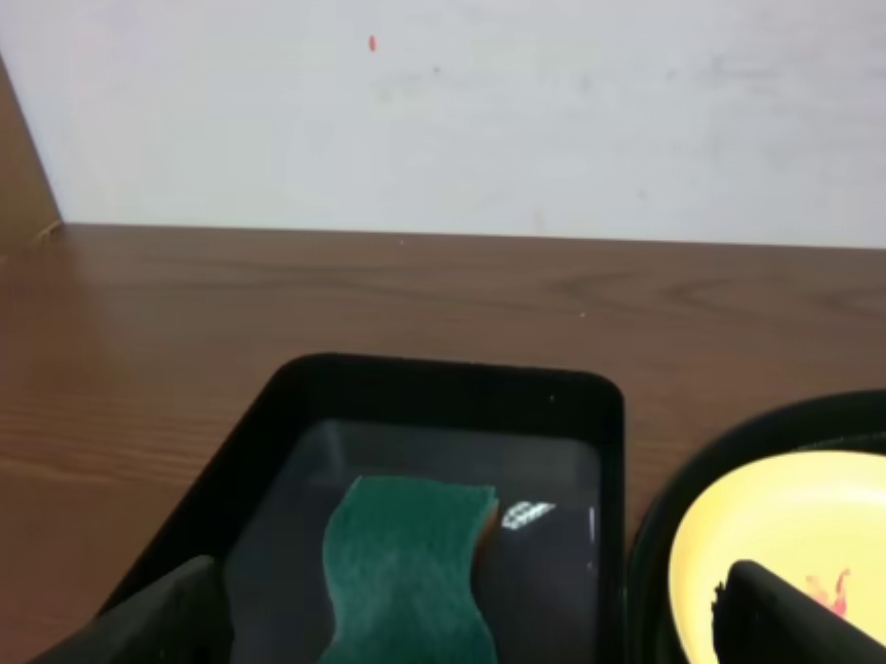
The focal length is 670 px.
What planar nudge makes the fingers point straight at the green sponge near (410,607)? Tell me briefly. 2.3 centimetres left and 12.2 centimetres down, then it's aligned.
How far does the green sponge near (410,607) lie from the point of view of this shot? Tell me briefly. 25.0 centimetres or so.
